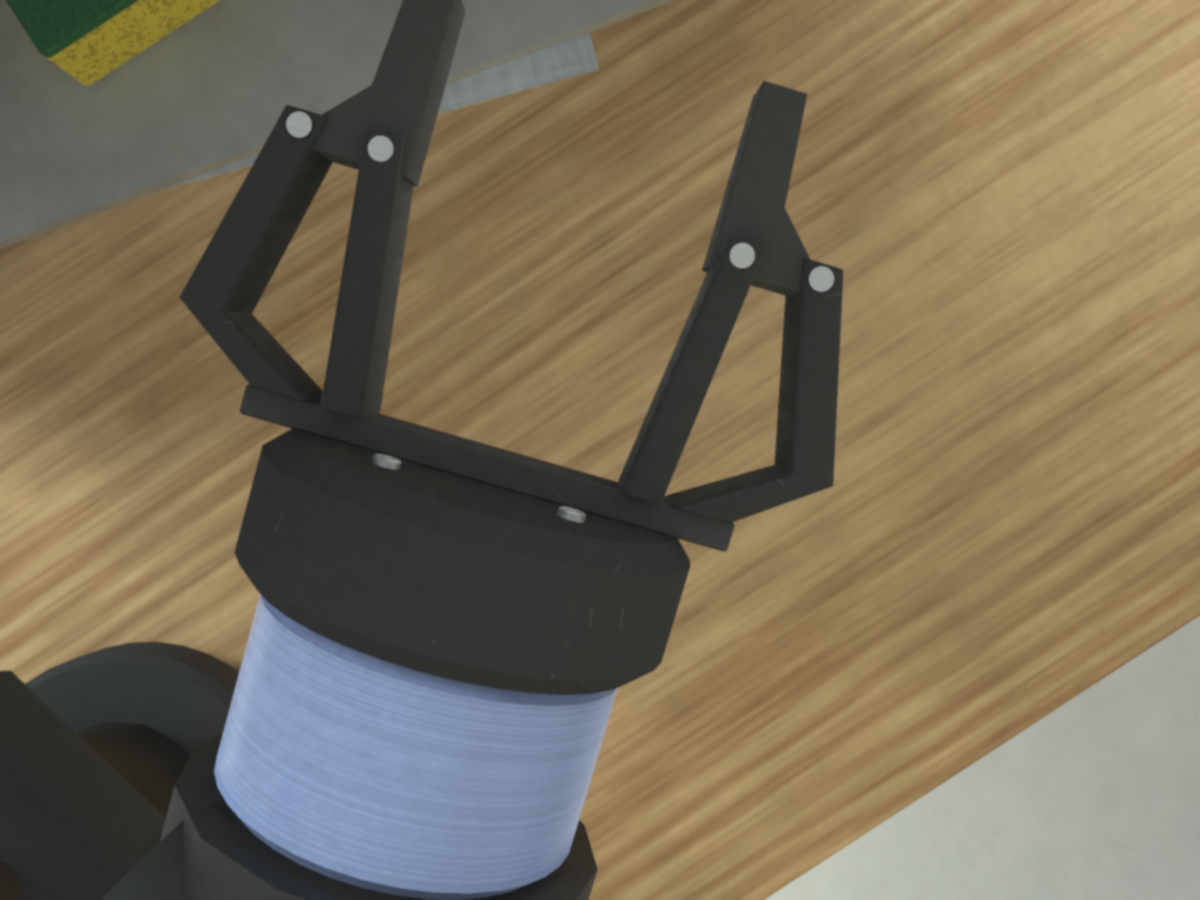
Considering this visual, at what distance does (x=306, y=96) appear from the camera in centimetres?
50.2

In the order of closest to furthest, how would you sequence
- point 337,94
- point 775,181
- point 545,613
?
point 545,613
point 775,181
point 337,94

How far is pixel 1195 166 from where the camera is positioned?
50.7 cm

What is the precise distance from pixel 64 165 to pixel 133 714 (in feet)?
0.829

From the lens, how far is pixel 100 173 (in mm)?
502

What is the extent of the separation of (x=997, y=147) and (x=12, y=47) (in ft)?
1.512

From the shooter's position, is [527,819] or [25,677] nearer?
[527,819]

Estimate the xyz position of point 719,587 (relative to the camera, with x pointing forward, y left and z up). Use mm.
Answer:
(506, -56, -64)

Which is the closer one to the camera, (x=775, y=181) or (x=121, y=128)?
(x=775, y=181)

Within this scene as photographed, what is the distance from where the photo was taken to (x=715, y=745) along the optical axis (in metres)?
0.504

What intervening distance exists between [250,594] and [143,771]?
9.8 cm

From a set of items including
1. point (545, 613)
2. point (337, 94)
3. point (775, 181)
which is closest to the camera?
point (545, 613)

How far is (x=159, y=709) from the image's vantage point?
47.3 centimetres

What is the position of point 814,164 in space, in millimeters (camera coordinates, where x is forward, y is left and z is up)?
(509, -101, 134)

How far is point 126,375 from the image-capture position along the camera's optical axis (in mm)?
511

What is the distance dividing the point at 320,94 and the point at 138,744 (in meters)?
0.298

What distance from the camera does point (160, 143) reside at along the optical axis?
0.502 meters

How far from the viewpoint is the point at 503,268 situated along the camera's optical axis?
510 millimetres

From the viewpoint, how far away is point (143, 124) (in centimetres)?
50.2

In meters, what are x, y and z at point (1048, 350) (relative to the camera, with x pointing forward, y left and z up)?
(0.506, -0.209, 0.046)

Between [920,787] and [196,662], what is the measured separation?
1.099 feet

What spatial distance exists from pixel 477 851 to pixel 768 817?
1.146ft
